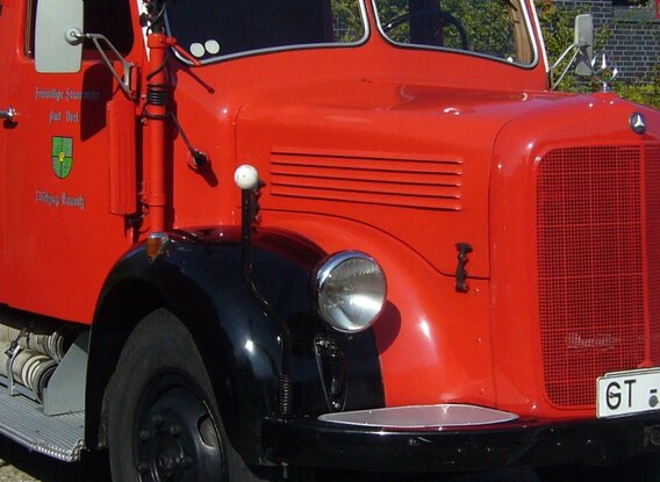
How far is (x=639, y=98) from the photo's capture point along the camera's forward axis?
45.1ft

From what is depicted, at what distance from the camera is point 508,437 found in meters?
4.25

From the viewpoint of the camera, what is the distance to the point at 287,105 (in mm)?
5059

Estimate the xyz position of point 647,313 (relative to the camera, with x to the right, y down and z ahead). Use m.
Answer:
(1.02, 0.23, 4.56)

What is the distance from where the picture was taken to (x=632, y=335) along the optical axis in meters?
4.53

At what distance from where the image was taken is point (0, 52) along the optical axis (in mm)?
6024

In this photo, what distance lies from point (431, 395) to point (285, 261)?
2.04 ft

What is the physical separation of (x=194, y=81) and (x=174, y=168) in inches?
12.9

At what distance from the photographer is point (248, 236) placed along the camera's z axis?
4359 millimetres

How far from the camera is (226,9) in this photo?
17.5 feet

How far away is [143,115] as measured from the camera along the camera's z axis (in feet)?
16.6

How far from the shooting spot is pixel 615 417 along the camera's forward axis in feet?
14.5

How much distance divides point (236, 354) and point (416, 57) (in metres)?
1.86

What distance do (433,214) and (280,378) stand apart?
0.78 m

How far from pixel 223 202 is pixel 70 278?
91 cm

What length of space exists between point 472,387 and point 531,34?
2.28 m

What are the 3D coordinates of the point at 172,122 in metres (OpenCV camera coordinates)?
(-0.57, -0.43, 5.13)

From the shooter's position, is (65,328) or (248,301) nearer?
(248,301)

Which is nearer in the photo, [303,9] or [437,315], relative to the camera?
[437,315]

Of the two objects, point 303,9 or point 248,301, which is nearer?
point 248,301

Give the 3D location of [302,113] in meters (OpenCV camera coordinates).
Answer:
(-0.10, -0.45, 4.97)
